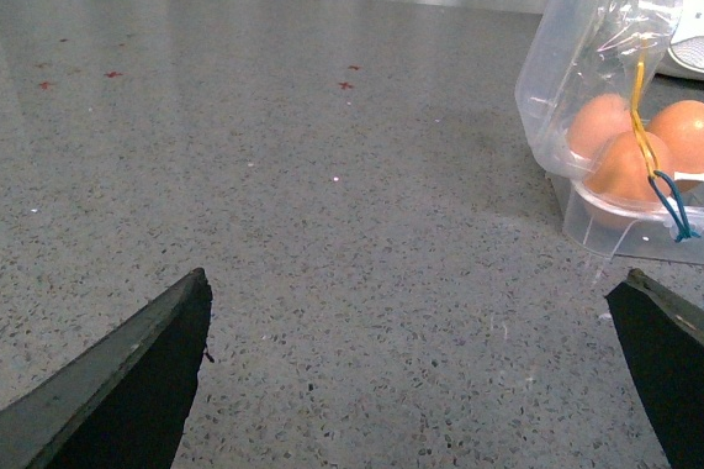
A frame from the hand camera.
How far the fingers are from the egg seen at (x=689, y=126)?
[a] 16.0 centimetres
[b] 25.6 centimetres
b
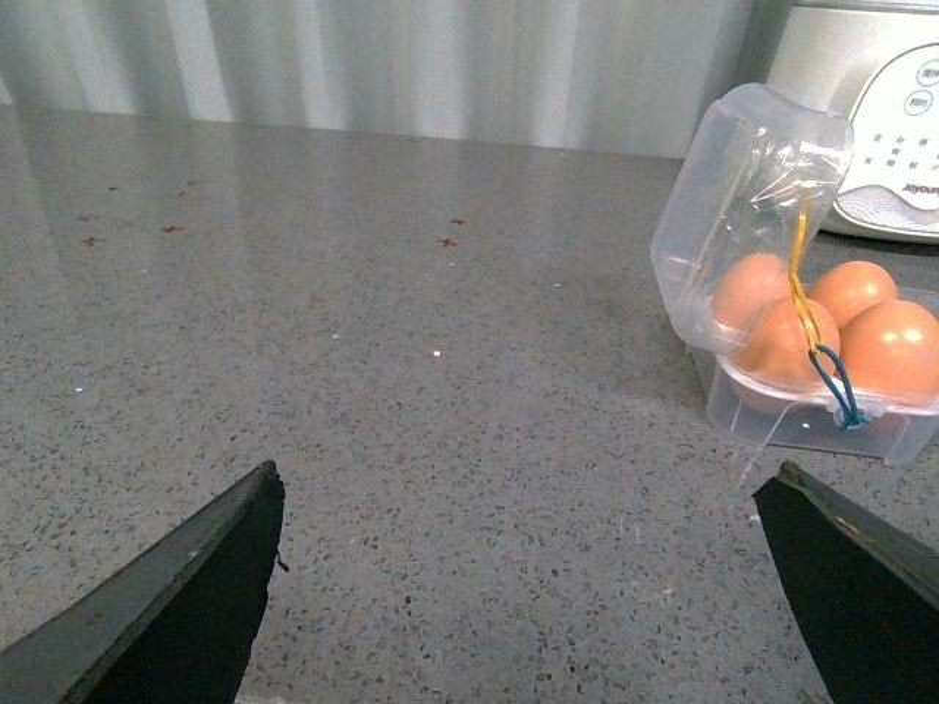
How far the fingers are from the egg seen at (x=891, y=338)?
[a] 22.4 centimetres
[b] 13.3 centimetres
a
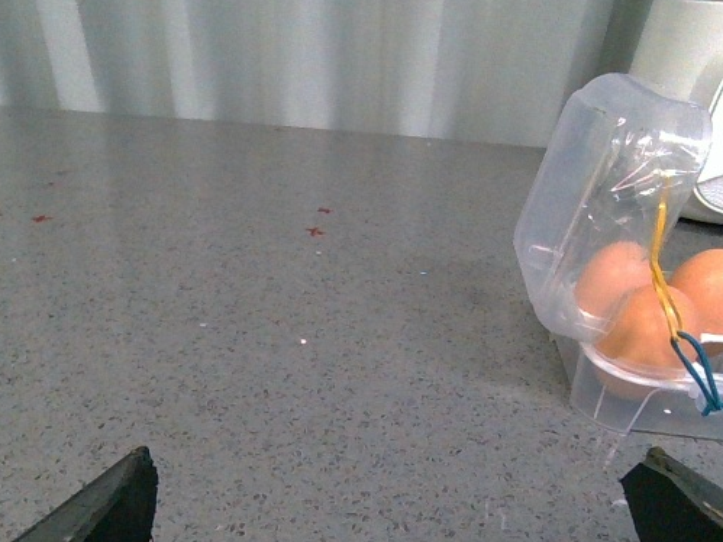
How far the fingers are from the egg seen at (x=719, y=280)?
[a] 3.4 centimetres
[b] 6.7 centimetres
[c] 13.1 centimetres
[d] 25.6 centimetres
d
